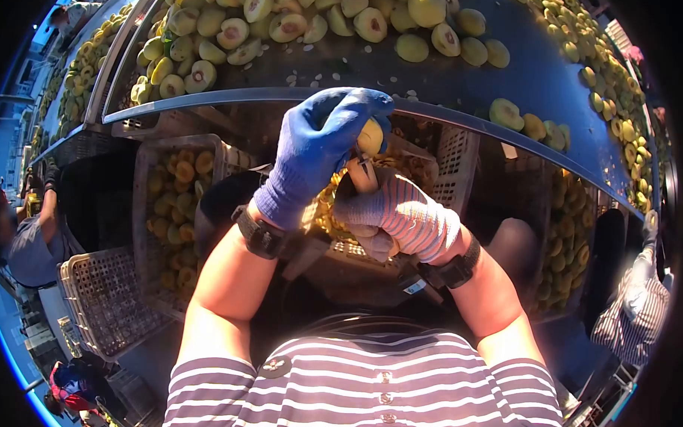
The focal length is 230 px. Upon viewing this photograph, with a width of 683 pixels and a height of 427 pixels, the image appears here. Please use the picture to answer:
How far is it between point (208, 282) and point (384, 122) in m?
0.26

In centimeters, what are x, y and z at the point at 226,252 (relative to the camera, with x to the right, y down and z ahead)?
(-12.6, 4.2, 22.7)

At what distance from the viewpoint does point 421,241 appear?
217 millimetres

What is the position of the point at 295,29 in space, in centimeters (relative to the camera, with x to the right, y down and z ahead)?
(-7.5, -32.4, 30.2)

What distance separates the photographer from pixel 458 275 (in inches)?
8.94

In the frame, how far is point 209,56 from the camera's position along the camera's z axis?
0.29 m

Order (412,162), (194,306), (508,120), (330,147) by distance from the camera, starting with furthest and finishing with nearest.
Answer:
(412,162)
(508,120)
(194,306)
(330,147)

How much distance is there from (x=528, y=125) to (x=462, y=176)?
213mm

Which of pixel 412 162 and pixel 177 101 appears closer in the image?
pixel 177 101

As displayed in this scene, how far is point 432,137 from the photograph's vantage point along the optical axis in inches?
28.15

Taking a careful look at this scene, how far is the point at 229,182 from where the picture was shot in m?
0.31

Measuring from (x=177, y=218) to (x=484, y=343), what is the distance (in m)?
0.77

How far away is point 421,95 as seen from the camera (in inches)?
12.55

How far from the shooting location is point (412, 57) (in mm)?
311

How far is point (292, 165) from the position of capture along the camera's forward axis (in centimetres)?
19.0

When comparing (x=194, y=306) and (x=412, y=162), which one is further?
(x=412, y=162)

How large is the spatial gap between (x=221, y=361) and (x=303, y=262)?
0.14m

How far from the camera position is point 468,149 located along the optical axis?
46.3 cm

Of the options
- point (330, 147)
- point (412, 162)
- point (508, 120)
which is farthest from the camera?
point (412, 162)

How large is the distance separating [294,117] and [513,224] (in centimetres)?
33.6

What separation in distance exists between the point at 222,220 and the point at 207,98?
21.2 centimetres

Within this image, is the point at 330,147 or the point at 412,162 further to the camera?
the point at 412,162

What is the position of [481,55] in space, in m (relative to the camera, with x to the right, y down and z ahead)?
(0.268, -0.296, 0.294)
